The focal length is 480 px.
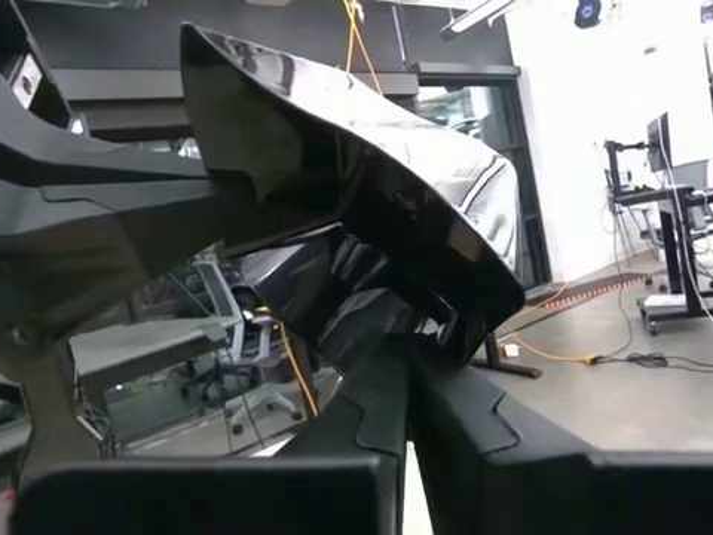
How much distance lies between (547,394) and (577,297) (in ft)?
7.216

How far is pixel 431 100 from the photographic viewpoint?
16.293 feet

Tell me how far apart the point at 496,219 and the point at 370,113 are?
3.6 centimetres

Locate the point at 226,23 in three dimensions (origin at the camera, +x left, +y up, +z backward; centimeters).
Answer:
(97.8, 184.4, -361.3)

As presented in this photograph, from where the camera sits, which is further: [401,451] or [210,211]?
[210,211]

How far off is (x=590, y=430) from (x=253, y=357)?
1993mm

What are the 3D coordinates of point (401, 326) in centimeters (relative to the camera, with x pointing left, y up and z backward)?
(-1.2, -1.5, -12.2)

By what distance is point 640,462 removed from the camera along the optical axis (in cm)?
3.4

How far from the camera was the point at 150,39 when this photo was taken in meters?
3.347

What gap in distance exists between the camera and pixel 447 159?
100mm

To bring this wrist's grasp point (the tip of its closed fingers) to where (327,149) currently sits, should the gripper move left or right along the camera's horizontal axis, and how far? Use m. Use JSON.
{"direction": "left", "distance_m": 0.019}

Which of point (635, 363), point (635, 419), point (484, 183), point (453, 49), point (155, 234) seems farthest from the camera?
point (453, 49)

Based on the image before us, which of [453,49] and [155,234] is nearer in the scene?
[155,234]

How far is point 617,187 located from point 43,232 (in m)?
3.801

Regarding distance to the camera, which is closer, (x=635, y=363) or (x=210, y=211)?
(x=210, y=211)

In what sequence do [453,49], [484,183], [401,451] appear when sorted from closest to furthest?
[401,451], [484,183], [453,49]

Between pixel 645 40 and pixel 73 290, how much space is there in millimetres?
5797

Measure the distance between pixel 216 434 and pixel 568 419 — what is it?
2.087 metres

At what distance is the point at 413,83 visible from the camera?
4.505 metres

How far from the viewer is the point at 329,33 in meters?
4.037

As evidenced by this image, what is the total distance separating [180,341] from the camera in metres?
1.081

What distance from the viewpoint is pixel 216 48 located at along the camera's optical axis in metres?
0.101

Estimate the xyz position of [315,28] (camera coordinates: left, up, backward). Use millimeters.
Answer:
(337, 1982, -3974)

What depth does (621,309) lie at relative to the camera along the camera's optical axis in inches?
156.01

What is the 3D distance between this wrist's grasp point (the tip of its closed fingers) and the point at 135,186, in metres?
0.086

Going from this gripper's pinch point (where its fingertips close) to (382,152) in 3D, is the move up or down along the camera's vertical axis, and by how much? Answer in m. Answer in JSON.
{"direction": "up", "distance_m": 0.042}

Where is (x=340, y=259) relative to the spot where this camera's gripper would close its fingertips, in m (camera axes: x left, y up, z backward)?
(0.017, 0.021, -0.027)
